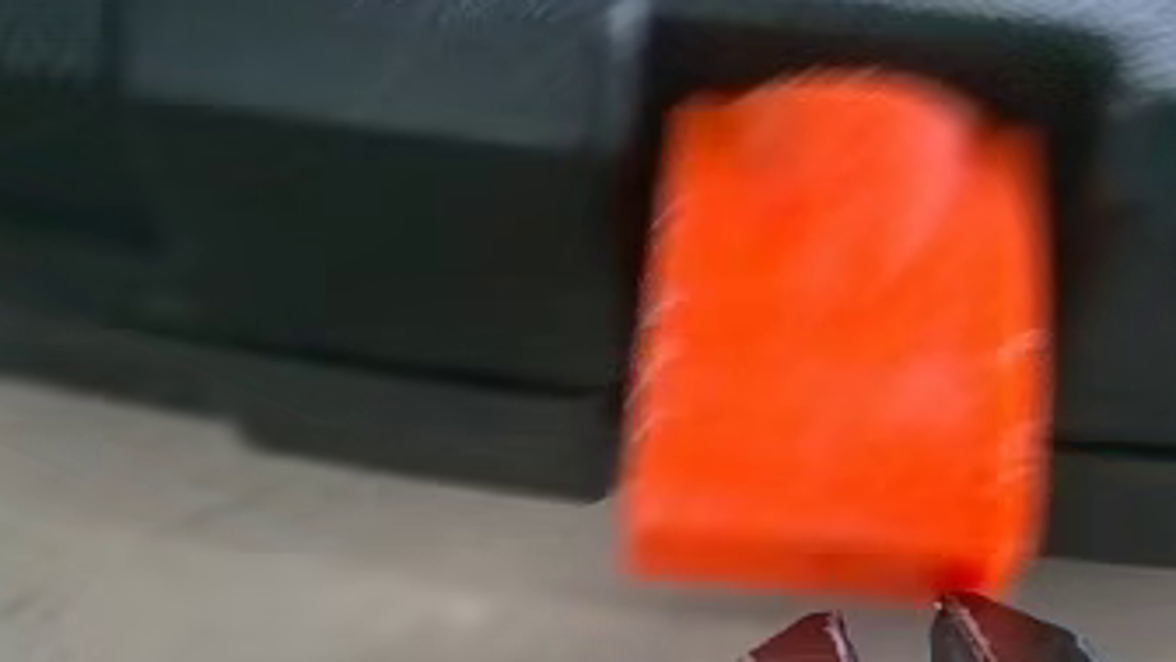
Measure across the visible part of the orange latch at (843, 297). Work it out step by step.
True size: about 3.8 cm
Opposite edges: (824, 592), (859, 71)
Size in pixels = sqrt((859 - 824)^2 + (592 - 71)^2) = 522 px
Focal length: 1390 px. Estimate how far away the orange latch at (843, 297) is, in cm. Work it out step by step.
Depth = focal length * true size / size in pixels = 1390 * 3.8 / 522 = 10.1 cm
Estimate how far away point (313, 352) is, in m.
0.123
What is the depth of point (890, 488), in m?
0.096
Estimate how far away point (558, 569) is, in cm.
13.6
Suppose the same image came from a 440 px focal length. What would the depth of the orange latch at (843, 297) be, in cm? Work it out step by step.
Depth = focal length * true size / size in pixels = 440 * 3.8 / 522 = 3.2 cm
